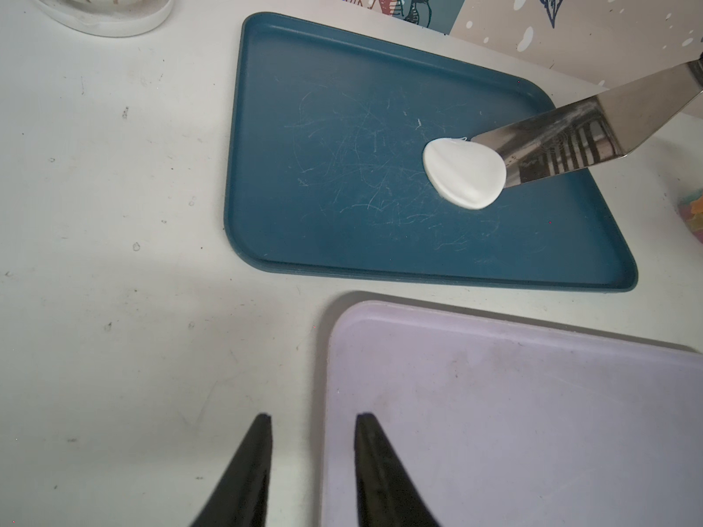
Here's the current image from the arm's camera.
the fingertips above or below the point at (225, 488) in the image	above
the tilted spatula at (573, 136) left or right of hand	right
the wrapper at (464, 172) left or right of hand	right
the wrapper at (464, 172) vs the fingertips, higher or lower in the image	higher
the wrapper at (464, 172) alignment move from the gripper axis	0.14 m right, 0.03 m up
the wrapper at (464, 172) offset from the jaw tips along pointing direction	0.21 m
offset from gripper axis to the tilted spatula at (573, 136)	0.23 m right, 0.06 m up
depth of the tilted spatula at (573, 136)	0.26 m
